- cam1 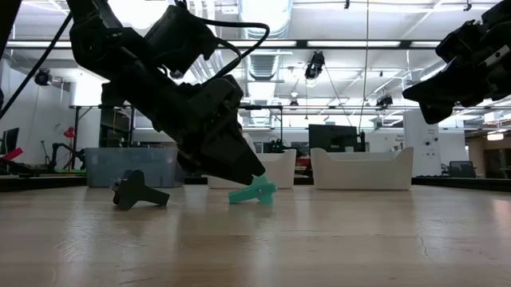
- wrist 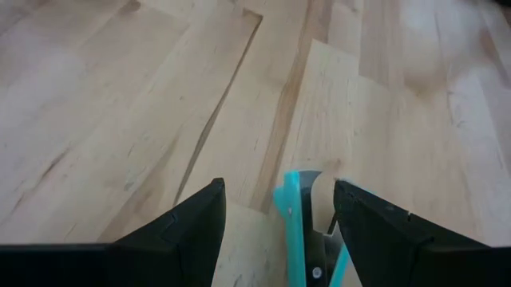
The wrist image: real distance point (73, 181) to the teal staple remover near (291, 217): 11.3 centimetres
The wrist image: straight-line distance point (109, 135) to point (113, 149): 0.9 centimetres
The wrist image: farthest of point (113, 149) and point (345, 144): point (345, 144)
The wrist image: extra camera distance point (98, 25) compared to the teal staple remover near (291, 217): 5.1 centimetres
